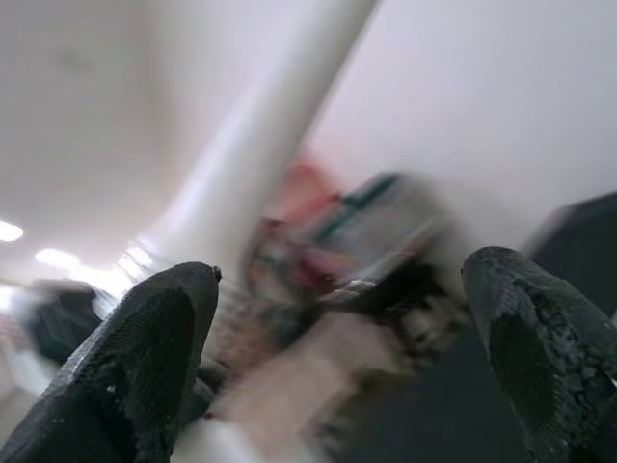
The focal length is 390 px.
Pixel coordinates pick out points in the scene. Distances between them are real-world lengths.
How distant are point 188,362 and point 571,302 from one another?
0.072 m

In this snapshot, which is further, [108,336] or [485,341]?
[485,341]

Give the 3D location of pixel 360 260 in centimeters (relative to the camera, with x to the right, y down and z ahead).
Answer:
(13.8, 8.0, 100.3)

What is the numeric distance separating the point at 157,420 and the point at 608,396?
7.2 cm

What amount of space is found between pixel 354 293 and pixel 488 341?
3.081ft

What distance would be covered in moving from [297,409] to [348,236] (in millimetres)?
461

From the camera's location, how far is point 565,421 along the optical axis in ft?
0.204

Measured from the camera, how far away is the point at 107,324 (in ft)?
0.213

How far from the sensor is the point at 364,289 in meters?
0.991

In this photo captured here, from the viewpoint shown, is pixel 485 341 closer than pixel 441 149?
Yes

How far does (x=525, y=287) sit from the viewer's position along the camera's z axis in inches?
2.82

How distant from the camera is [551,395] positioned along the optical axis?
0.064 meters

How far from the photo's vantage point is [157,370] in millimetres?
71

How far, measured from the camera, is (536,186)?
0.824 m

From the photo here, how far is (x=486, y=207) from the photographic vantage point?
847 mm

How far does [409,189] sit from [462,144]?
0.498ft

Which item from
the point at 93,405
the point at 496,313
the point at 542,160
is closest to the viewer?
the point at 93,405

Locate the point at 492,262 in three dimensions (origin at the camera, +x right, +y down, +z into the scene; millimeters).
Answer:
(40, 7, 83)

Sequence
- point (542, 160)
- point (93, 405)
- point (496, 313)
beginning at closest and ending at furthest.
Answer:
point (93, 405), point (496, 313), point (542, 160)

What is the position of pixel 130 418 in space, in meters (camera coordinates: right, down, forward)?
(-0.028, 0.030, 0.062)

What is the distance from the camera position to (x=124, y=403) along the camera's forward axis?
62 millimetres
